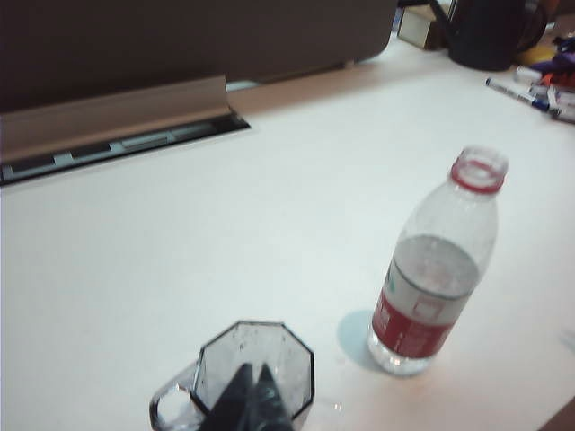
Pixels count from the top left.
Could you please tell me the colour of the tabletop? It's white.
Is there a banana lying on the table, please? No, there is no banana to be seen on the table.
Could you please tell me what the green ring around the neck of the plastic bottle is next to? The ring is actually red, and it's just below the bottle's open mouth.
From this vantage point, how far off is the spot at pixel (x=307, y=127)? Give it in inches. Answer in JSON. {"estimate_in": 28.1}
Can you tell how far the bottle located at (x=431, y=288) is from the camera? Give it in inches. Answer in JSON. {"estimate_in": 11.6}
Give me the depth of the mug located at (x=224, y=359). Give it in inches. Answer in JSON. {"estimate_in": 11.7}
